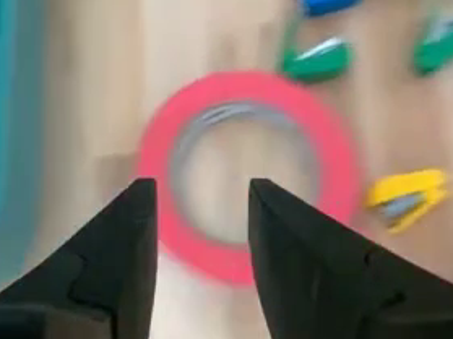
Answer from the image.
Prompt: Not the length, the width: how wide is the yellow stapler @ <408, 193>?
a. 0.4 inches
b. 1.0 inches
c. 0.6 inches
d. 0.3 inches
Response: b

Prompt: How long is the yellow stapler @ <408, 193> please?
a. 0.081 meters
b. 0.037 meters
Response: b

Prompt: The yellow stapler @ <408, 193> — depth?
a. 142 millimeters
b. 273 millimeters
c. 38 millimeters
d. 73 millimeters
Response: b

